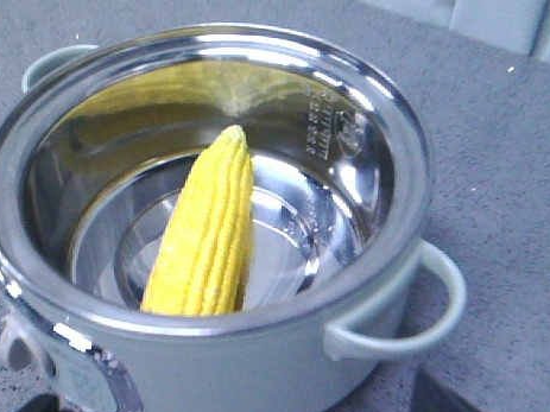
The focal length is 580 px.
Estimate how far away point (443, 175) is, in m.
0.48
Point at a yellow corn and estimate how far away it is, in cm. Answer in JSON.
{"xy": [197, 278], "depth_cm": 31.1}
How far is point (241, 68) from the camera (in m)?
0.38
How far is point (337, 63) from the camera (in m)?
0.35
